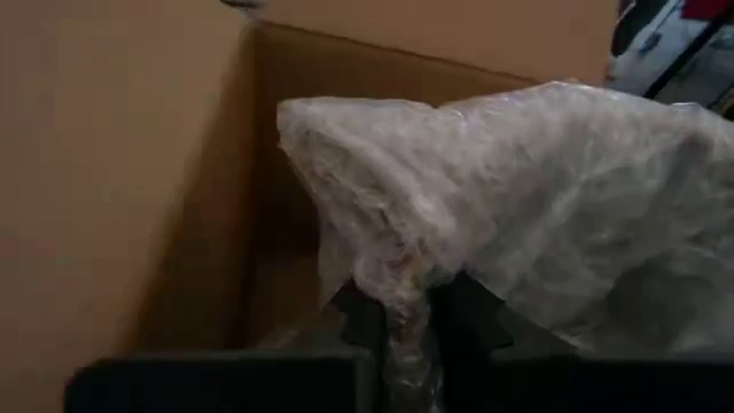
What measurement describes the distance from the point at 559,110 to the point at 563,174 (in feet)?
0.063

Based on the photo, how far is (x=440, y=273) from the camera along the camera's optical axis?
0.082 metres

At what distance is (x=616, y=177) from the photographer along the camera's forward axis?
0.114 metres

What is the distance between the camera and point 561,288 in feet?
0.397

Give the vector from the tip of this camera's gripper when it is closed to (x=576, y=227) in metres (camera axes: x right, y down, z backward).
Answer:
(0.055, -0.012, -0.007)

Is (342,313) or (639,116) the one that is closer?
(342,313)

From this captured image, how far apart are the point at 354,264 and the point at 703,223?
0.125m

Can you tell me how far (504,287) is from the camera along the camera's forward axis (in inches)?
4.26

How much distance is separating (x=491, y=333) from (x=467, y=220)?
3.4cm

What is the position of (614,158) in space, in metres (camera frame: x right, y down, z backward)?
(0.075, -0.015, -0.113)

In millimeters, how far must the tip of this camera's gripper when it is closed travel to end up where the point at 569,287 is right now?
58

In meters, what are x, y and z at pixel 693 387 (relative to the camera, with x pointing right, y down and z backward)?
(0.031, 0.017, -0.035)

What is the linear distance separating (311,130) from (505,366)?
7.0cm

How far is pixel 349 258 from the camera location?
0.095 m

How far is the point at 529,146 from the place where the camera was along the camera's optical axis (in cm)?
10.3

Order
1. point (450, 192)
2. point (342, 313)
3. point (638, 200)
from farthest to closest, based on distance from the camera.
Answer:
point (638, 200) > point (450, 192) > point (342, 313)

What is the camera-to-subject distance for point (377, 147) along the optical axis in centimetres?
9.3

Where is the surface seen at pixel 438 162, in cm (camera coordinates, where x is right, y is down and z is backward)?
(1.8, -1.2, -9.4)

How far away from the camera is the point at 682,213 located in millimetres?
126

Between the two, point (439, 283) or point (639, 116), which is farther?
point (639, 116)

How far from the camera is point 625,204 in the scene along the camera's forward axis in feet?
0.386

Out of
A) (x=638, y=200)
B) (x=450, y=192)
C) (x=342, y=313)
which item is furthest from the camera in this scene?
(x=638, y=200)

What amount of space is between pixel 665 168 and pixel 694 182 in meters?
0.015

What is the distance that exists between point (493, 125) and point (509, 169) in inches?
0.54

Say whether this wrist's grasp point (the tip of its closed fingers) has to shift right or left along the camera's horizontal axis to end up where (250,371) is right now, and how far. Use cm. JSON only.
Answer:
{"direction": "left", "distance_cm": 2.2}

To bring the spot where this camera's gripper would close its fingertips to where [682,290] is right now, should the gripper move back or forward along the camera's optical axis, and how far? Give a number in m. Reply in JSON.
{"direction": "forward", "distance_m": 0.025}
